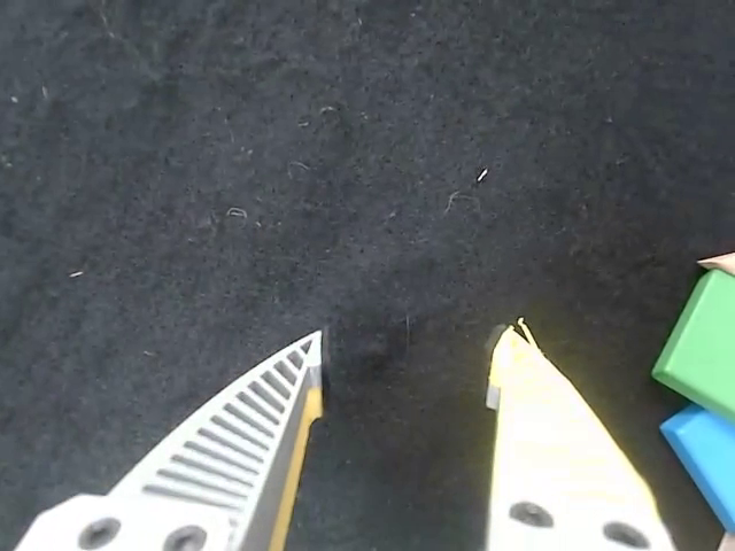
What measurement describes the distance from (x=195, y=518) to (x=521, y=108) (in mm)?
133

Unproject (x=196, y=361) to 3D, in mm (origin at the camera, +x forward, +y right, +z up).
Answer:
(143, -43, -25)

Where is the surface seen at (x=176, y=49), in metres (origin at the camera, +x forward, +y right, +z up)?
(0.149, -0.051, 0.062)

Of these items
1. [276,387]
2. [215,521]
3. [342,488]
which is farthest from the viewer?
[342,488]

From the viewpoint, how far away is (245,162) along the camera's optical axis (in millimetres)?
147

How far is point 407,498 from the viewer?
0.14 metres

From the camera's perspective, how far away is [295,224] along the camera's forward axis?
0.478 feet

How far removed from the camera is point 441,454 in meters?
0.14

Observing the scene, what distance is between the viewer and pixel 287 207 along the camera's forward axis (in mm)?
146

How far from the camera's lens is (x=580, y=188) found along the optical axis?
15.0 cm

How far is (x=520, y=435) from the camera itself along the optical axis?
0.290ft

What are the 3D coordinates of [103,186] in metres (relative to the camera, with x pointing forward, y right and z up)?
(0.145, -0.069, 0.023)

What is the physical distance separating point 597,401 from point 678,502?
0.04 metres

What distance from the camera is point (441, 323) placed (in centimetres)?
14.5

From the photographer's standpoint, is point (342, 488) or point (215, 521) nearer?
point (215, 521)

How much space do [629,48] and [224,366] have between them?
14.8cm

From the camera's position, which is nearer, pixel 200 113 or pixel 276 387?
pixel 276 387

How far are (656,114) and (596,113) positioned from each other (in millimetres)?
18

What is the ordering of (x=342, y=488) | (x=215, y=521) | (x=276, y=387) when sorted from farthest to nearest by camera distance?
1. (x=342, y=488)
2. (x=276, y=387)
3. (x=215, y=521)

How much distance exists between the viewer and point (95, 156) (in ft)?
0.48

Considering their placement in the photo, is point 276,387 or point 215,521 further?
point 276,387

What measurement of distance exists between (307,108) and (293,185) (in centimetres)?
2.2

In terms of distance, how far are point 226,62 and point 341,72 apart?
1.29 inches
